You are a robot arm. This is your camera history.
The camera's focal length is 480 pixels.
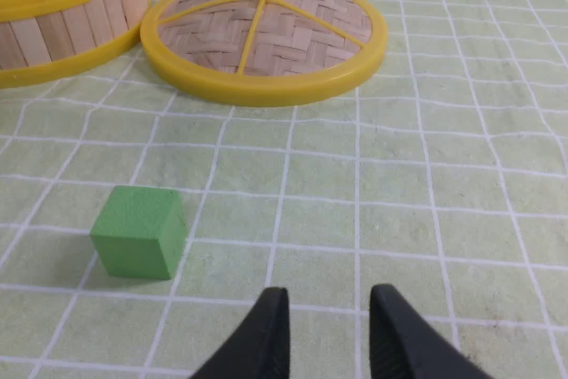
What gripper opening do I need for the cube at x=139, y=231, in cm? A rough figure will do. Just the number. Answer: 5
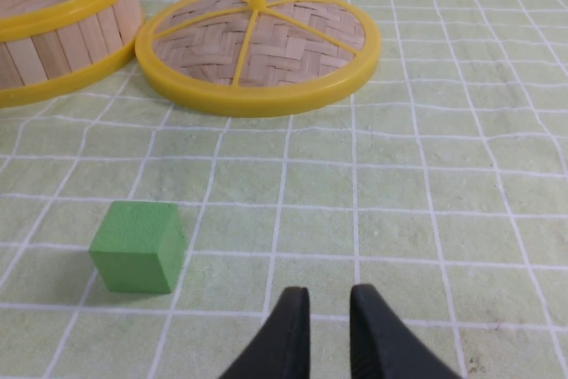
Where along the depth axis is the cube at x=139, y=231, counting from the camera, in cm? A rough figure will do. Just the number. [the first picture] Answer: 23
